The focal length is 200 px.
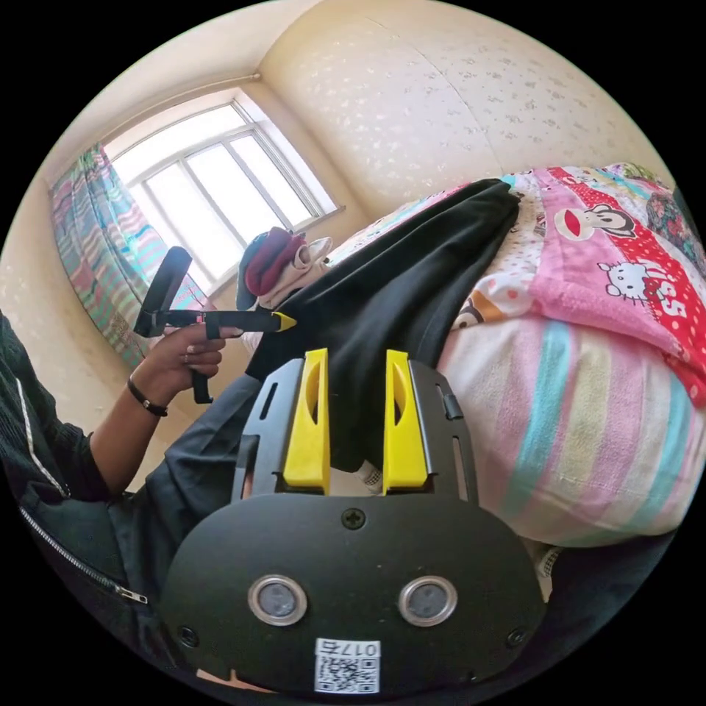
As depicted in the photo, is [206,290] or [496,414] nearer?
[496,414]

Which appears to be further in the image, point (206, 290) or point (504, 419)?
point (206, 290)

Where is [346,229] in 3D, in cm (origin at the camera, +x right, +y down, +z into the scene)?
(-6.4, -129.5, 181.5)

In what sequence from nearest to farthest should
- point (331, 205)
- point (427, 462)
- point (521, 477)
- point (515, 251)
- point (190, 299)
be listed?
1. point (427, 462)
2. point (521, 477)
3. point (515, 251)
4. point (190, 299)
5. point (331, 205)

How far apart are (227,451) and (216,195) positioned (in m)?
2.076

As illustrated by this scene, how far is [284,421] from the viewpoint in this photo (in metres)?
0.075

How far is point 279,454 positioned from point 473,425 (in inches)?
5.34

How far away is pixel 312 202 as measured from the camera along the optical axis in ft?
5.719

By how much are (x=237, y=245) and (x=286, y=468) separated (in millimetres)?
1976

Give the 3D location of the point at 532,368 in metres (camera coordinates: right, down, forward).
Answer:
(0.124, 0.007, 0.110)

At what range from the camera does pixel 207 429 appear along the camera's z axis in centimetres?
31.3

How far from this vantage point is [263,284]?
636 millimetres

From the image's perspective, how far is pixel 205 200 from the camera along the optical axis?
1154mm

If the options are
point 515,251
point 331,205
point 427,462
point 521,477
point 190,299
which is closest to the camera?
point 427,462

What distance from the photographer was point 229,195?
1283 mm

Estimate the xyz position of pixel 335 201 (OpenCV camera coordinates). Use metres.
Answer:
(-0.174, -1.575, 1.697)

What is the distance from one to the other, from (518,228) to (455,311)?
33.4 cm

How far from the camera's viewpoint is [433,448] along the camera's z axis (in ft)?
0.218

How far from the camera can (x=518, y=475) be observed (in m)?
0.103

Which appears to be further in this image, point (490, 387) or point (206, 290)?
point (206, 290)

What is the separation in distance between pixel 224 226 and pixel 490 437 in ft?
6.793

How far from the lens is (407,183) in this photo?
4.559ft

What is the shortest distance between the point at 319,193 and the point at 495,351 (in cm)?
229.8
